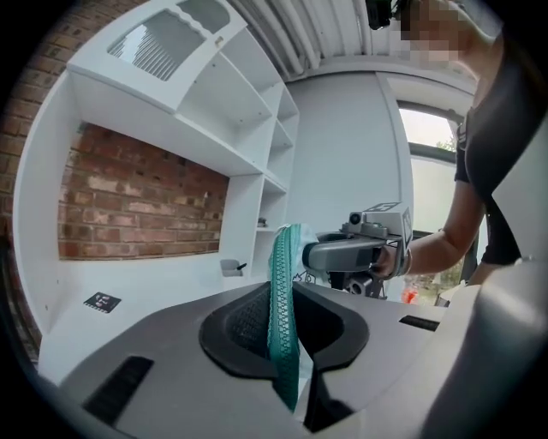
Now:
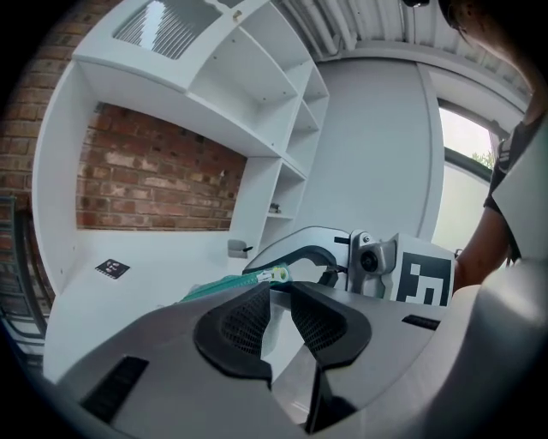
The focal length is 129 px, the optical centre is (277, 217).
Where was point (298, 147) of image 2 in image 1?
[276, 162]
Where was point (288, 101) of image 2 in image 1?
[265, 121]
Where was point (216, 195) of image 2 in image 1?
[201, 218]
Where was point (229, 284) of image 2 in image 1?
moved
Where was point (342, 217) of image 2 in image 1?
[326, 222]
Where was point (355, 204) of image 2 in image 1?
[336, 208]
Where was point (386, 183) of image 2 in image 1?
[361, 185]
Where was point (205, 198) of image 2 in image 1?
[190, 221]
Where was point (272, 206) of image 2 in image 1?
[260, 220]
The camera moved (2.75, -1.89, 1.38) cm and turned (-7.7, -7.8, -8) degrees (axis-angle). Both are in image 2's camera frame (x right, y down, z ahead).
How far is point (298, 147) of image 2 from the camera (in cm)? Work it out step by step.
Same point in image 1: (276, 162)
Lens distortion: too large to triangulate
Depth ~ 76.6 cm
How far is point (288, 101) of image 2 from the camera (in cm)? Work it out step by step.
Same point in image 1: (265, 121)
Lens distortion: too large to triangulate
Depth ~ 48.8 cm
